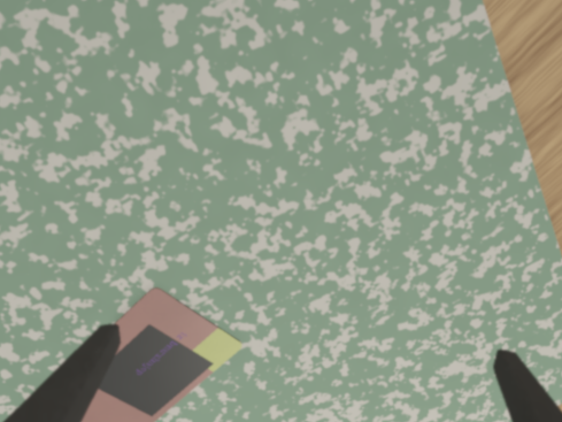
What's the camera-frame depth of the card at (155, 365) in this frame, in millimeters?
270 mm.
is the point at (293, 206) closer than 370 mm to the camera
Yep.
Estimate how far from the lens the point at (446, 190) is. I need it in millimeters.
246 mm.
